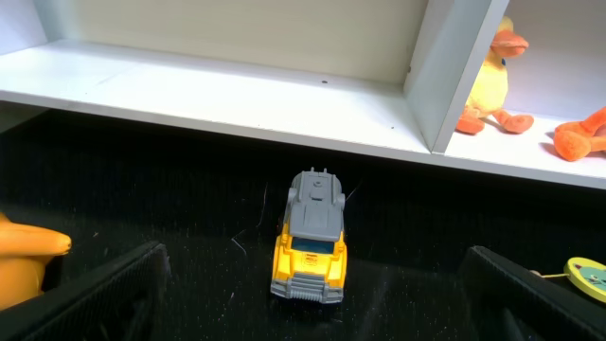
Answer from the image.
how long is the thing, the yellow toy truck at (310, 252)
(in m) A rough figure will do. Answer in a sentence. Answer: It's about 0.11 m long.
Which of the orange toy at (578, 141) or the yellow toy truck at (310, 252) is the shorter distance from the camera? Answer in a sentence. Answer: That's the yellow toy truck.
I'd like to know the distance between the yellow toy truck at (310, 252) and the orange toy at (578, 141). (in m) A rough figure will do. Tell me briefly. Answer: About 0.30 m apart.
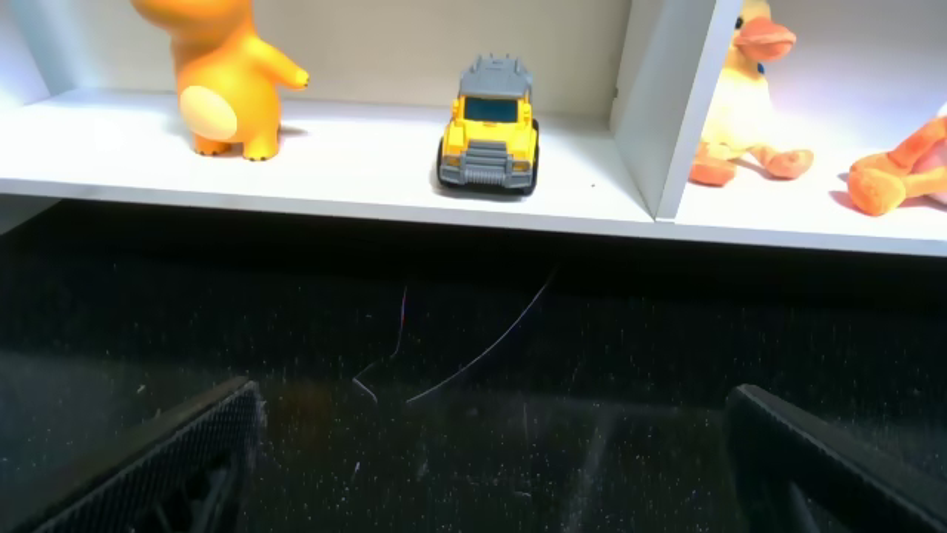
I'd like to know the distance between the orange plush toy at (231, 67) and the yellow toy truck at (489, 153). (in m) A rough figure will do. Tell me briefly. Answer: About 0.18 m apart.
